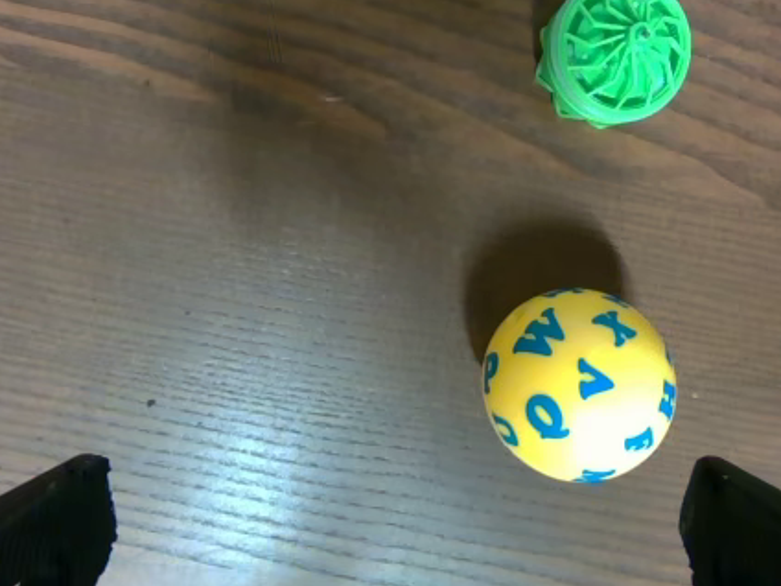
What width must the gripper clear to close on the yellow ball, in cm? ~5.9 centimeters
